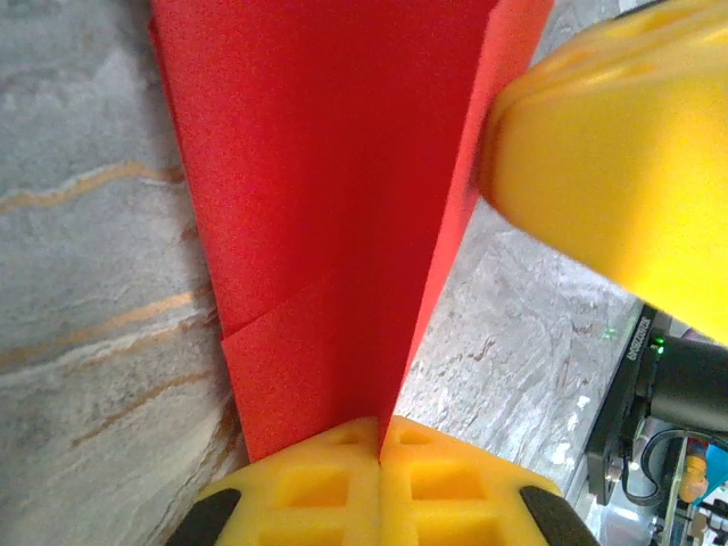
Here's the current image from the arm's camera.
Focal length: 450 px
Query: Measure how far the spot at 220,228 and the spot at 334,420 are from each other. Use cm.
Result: 3.9 cm
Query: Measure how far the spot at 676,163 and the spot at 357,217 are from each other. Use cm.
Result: 3.8 cm
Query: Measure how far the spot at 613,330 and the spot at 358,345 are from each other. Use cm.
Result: 25.1 cm
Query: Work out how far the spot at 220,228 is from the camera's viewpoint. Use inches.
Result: 2.4 in
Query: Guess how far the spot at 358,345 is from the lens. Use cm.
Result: 7.2 cm
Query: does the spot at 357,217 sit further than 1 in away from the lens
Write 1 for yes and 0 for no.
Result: 1
